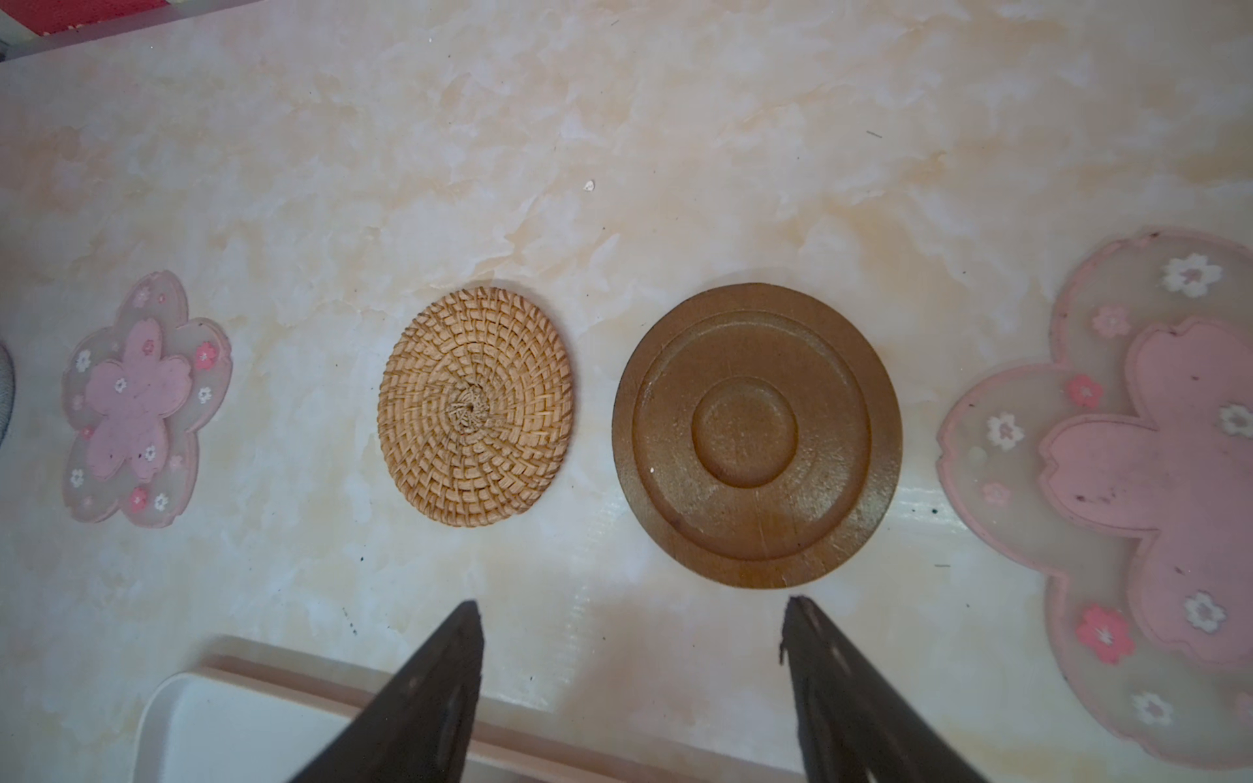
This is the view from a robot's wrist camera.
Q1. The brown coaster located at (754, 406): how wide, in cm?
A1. The brown coaster located at (754, 406): about 10.9 cm.

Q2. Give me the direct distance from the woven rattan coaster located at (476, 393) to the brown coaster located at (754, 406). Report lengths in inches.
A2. approx 5.1 in

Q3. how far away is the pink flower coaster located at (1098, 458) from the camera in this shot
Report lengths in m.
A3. The depth is 0.149 m.

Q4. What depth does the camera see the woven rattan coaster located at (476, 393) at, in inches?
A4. The woven rattan coaster located at (476, 393) sits about 8.3 in away.

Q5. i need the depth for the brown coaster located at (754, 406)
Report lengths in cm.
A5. Roughly 17.4 cm.

